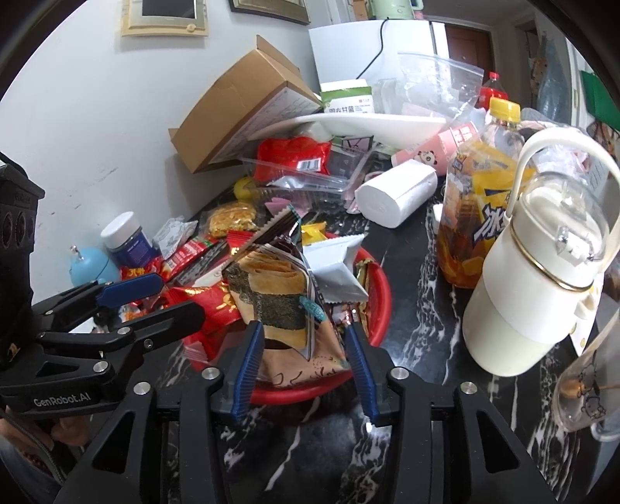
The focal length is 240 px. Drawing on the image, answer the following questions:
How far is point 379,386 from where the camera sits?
70 millimetres

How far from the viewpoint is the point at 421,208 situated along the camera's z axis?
1.140 ft

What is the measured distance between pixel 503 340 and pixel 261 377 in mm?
177

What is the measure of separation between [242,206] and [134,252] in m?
0.207

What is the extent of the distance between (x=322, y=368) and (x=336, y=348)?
0.016m

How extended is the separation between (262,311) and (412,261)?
208 mm

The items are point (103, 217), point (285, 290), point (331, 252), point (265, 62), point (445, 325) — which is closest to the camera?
point (285, 290)

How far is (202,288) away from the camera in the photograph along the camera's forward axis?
145mm

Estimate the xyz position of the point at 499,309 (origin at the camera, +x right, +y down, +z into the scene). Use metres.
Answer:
(0.131, 0.030, 0.120)

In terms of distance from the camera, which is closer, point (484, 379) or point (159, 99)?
point (484, 379)

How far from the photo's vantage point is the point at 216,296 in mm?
144

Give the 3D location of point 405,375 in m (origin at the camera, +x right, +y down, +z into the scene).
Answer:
(0.036, 0.039, 0.073)

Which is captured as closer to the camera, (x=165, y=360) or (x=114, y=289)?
(x=114, y=289)

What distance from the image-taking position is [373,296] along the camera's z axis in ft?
0.600

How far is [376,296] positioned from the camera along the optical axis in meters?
0.180

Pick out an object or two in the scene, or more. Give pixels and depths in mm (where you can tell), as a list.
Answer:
- orange drink bottle [477, 202]: 154 mm
- white flask [535, 279]
- bowl [382, 295]: 176 mm

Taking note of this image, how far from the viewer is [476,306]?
0.511 feet

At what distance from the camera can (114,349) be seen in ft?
0.237
